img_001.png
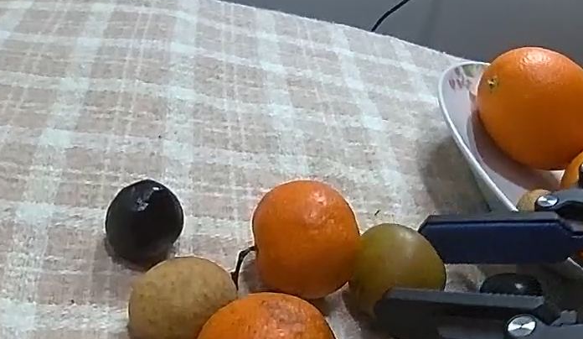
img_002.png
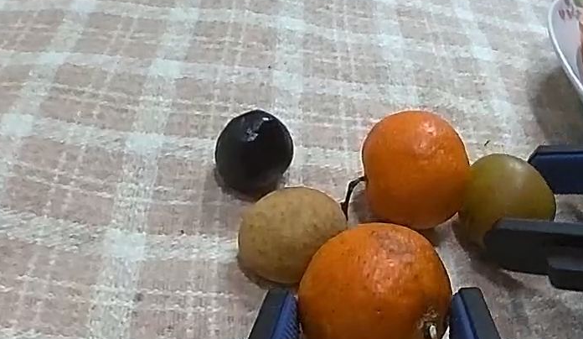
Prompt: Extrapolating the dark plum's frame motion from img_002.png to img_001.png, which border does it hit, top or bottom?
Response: Bottom

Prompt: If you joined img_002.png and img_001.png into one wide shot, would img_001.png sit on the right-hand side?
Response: Yes

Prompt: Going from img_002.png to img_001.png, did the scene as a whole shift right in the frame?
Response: No

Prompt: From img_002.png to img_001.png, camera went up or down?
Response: Up

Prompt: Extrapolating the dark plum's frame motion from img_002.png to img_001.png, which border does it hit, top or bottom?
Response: Bottom

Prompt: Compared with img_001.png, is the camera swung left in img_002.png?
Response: Yes

